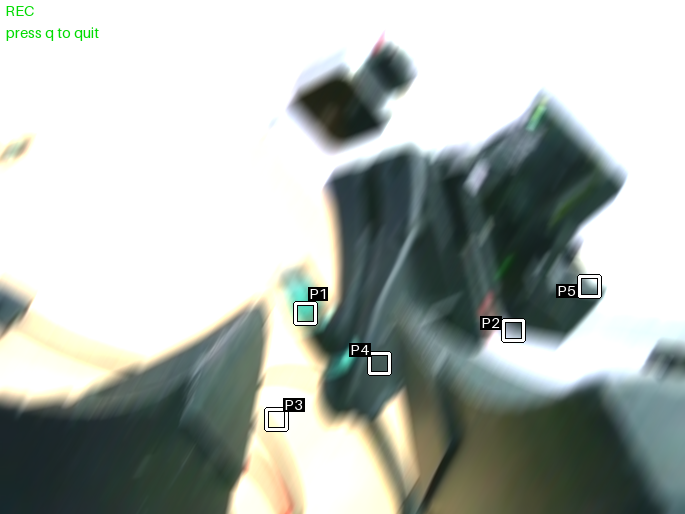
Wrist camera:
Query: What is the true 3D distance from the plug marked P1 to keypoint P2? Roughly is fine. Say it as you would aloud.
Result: eight inches
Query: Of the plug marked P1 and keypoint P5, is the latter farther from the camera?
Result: yep
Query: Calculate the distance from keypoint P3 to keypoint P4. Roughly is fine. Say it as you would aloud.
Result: fifteen inches
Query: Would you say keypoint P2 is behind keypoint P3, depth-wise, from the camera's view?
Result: nope
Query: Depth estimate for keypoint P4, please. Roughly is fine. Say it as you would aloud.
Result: six inches
